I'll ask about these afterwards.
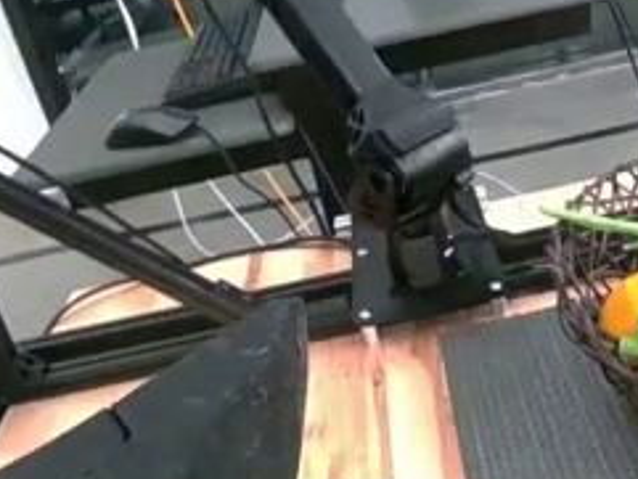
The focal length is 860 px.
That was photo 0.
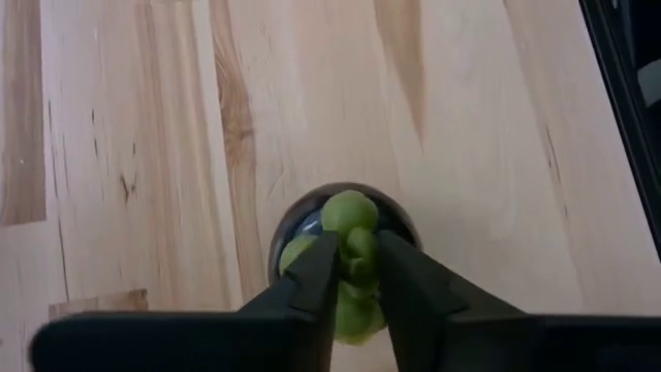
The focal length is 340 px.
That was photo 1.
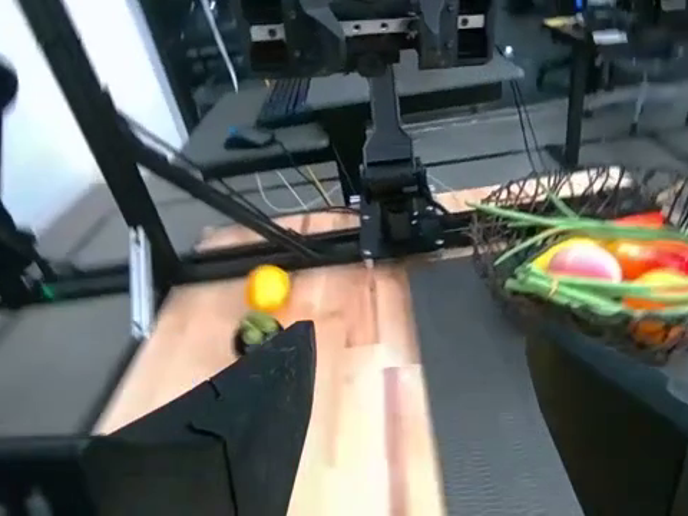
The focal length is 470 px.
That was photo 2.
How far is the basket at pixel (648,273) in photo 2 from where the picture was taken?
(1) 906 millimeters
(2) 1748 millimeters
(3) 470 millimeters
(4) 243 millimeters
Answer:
(3) 470 millimeters
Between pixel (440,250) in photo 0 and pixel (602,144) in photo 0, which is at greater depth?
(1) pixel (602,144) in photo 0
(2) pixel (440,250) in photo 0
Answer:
(1) pixel (602,144) in photo 0
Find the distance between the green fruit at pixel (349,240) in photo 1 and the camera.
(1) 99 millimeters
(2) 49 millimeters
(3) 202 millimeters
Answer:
(1) 99 millimeters
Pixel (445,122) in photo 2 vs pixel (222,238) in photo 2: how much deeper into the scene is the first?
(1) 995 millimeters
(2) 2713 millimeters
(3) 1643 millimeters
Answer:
(2) 2713 millimeters
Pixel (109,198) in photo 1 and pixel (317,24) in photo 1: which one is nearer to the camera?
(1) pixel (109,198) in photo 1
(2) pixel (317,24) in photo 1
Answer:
(1) pixel (109,198) in photo 1
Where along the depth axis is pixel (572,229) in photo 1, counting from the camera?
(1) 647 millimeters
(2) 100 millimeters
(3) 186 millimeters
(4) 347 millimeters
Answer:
(3) 186 millimeters
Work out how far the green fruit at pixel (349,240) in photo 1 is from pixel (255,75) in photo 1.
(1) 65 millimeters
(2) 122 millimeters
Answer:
(2) 122 millimeters
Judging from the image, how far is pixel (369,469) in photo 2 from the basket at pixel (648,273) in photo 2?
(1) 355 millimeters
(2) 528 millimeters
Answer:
(1) 355 millimeters
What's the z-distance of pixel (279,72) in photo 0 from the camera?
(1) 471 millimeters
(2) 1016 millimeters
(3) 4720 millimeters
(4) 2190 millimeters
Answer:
(2) 1016 millimeters
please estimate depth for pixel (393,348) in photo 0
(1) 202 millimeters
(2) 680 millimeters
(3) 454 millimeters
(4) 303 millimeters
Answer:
(2) 680 millimeters
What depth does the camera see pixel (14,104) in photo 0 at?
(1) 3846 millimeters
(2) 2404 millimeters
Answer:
(1) 3846 millimeters
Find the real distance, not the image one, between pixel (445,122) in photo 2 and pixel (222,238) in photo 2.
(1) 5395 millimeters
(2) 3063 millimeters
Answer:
(2) 3063 millimeters
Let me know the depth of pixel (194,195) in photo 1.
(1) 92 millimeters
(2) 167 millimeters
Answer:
(2) 167 millimeters
